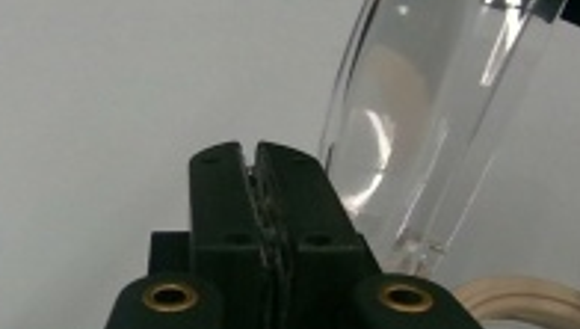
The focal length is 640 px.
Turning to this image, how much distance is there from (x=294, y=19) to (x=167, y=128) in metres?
0.13

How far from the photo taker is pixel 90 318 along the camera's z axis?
223 millimetres

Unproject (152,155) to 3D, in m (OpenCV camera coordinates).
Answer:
(-0.063, -0.004, 0.287)

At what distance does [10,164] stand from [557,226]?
0.862 feet

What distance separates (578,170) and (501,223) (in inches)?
2.87

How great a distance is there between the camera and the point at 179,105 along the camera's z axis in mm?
314

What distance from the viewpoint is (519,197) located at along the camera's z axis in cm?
34.3

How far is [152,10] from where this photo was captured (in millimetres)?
361

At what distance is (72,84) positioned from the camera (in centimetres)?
30.2

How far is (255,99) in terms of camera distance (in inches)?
13.17

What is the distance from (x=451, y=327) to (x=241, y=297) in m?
0.03

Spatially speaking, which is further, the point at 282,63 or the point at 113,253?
the point at 282,63

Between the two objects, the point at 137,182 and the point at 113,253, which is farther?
the point at 137,182

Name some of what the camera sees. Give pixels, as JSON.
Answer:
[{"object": "lid", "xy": [451, 60]}]

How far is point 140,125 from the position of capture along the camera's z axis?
0.30 metres

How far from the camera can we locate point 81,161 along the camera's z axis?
27.1cm

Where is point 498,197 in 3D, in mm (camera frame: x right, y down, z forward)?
(103, 17, 339)

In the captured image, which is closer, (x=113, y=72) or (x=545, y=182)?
(x=113, y=72)
